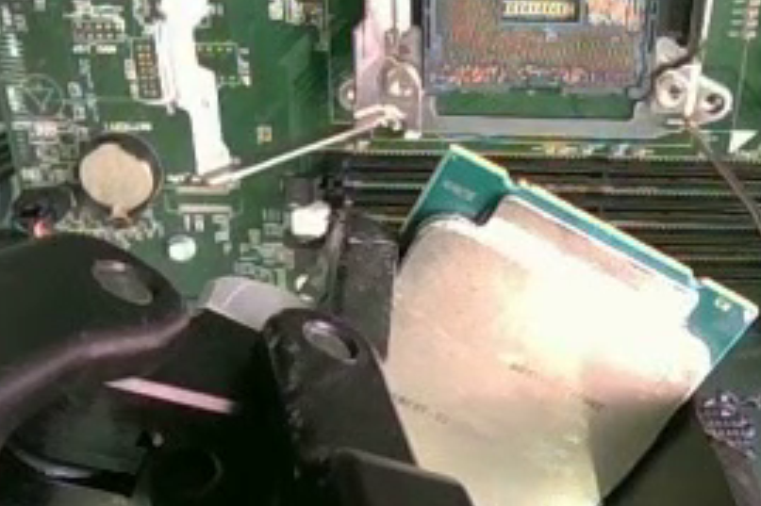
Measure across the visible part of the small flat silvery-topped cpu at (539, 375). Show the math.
Physical span ≈ 3.9 cm
Edges: (393, 292), (651, 440)
Apparent span = √((651 - 393)² + (440 - 292)²) = 297 px
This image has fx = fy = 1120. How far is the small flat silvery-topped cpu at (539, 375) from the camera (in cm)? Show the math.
Distance from the camera = focal length · physical span / apparent span = 1120 · 3.9 / 297 = 14.7 cm
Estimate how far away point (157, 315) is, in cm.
10.6
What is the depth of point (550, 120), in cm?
29.7
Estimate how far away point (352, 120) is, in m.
0.300
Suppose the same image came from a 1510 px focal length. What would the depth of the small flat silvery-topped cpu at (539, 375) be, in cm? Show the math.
Distance from the camera = focal length · physical span / apparent span = 1510 · 3.9 / 297 = 19.8 cm
